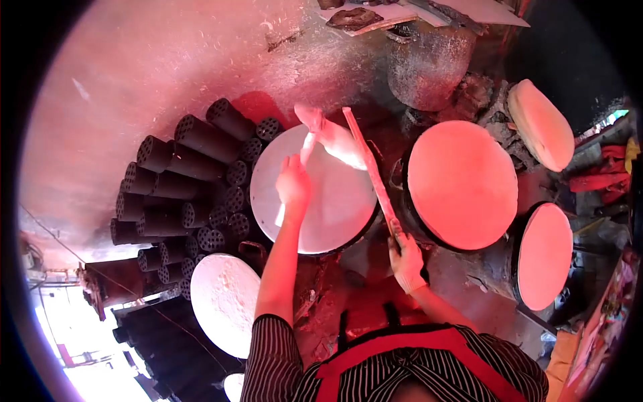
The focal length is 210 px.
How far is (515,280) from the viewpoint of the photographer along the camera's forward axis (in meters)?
0.447

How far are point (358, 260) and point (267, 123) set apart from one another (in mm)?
1042

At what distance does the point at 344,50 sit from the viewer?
0.750 m

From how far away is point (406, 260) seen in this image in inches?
17.24

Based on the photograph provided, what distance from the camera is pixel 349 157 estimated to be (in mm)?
526

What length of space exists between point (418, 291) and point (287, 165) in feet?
1.367

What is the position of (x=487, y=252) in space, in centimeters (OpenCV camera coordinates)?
(64.5, 19.3, 67.7)

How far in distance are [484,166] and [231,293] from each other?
2.853 feet

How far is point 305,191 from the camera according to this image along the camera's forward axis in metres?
0.440

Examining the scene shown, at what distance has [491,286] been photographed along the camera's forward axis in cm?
65.1

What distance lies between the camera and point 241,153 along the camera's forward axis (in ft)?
2.463

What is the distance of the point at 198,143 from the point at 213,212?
0.288 m

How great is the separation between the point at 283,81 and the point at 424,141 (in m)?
0.675

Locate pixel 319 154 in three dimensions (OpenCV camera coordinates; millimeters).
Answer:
(-42, -145, 559)

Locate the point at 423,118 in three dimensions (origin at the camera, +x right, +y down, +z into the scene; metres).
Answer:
(0.457, -0.455, 0.924)

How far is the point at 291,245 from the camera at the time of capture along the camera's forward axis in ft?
1.351

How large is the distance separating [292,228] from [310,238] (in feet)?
0.434

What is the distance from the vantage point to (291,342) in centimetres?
29.6
